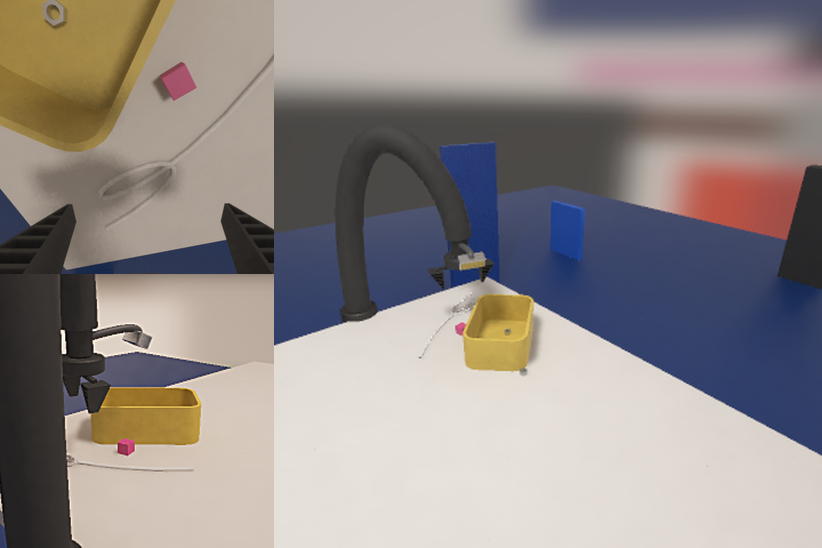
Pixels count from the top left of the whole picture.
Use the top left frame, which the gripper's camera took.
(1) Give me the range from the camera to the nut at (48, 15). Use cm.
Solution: 15.8 cm.
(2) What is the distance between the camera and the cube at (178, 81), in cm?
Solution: 16.0 cm.
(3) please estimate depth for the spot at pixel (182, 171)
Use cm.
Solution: 22.6 cm.
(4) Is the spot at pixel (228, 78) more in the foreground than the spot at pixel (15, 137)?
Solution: Yes.
